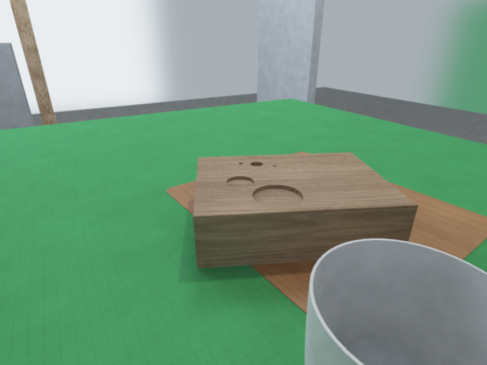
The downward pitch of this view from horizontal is 25°.
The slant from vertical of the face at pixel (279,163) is 89°.
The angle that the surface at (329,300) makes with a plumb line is 3°.
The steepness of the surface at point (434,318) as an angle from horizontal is 87°.
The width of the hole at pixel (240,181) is 3 centimetres.
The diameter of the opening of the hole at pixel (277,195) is 5 centimetres.
